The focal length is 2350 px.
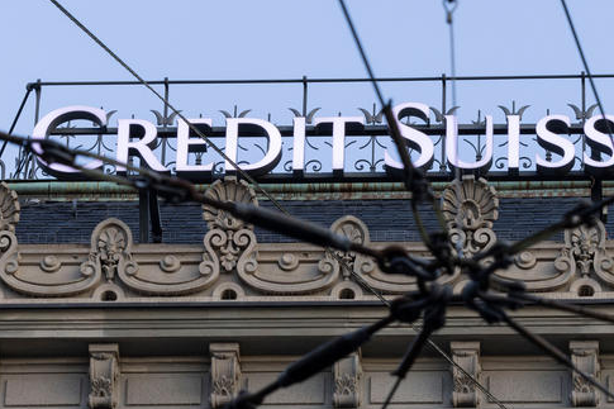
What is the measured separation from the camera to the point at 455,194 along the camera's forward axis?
2508 centimetres

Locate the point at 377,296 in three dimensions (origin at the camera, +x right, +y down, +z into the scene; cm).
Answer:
(74, 97, 2456)

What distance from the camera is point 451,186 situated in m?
25.4

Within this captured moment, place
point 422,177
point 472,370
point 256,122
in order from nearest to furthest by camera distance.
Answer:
point 422,177 → point 472,370 → point 256,122

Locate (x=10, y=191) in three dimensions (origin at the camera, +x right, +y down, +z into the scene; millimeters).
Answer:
(-3209, -137, 25584)

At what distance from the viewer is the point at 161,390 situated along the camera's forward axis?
2477 cm

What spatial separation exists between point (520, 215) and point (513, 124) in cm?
265

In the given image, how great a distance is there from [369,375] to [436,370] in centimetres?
71

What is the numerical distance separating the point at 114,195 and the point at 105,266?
8.11 m

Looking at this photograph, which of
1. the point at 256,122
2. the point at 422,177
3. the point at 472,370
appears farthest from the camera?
the point at 256,122

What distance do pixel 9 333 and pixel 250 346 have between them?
253 centimetres

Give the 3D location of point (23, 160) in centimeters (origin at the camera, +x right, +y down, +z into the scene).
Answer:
(-410, -64, 3411)

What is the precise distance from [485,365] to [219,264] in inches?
119

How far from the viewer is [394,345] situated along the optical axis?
24438 mm

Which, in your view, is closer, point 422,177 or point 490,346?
point 422,177

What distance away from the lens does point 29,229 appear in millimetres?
30306

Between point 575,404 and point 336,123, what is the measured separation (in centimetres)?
918

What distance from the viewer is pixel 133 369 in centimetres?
2492

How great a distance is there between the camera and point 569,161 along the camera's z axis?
31266 mm

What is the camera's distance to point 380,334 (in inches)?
953

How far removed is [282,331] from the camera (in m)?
24.5

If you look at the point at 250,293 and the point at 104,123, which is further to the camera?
the point at 104,123

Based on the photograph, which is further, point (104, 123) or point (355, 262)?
point (104, 123)
